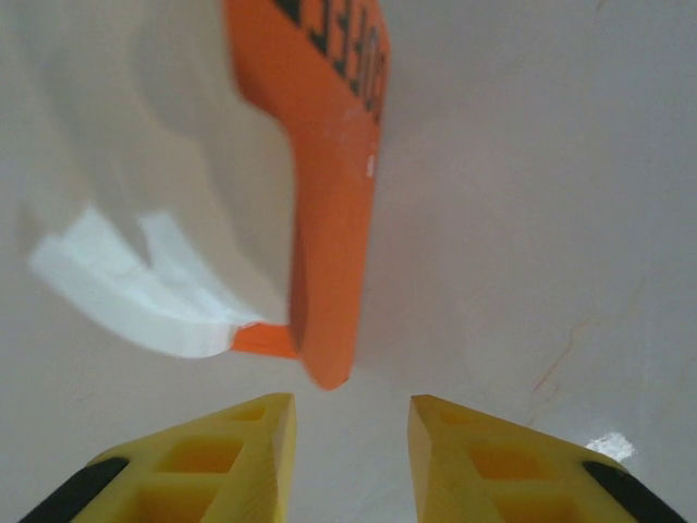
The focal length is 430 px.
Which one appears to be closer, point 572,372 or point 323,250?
point 323,250

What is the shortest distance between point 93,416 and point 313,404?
105 mm

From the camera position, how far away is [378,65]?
5.72 inches

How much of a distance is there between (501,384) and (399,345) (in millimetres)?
44

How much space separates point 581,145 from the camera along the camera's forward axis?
16.6 centimetres

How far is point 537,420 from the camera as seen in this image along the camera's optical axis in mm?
174

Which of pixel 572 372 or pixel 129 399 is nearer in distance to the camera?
pixel 572 372

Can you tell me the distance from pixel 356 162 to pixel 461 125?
0.062 m

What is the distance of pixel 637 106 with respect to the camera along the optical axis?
0.162 meters

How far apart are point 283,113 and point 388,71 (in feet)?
0.358

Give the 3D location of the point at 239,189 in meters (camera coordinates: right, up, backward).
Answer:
(-0.021, 0.014, -0.082)

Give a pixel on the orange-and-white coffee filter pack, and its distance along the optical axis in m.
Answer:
[327, 174], 0.103 m

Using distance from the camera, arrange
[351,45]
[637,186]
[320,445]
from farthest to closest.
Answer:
1. [320,445]
2. [637,186]
3. [351,45]

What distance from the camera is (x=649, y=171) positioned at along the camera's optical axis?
0.163 metres

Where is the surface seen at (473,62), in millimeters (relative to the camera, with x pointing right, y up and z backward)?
(50, 79, -169)

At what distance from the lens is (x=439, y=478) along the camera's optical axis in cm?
6.6

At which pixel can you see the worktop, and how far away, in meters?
(545,218), 0.169 meters

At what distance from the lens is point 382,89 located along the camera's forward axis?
0.161 m

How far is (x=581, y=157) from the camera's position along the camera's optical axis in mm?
166
